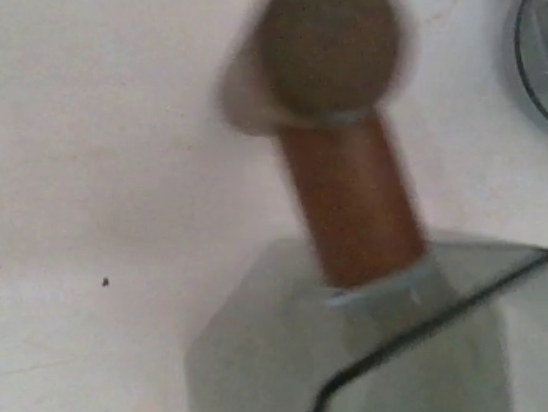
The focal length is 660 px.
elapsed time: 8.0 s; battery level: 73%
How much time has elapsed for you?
8.0 s have elapsed.
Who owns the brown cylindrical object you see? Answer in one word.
Unknown
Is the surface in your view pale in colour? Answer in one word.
Yes
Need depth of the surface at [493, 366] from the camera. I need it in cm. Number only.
17.7
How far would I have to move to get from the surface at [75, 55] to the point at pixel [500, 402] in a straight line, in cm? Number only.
14.4
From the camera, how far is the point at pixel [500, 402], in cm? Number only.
17.7
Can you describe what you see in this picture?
A blurry brown cylindrical object with a rounded end sits above a translucent grey shape crossed by a black line, on a pale surface with part of a round, dark-rimmed object in a corner.
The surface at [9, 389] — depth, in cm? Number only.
15.6
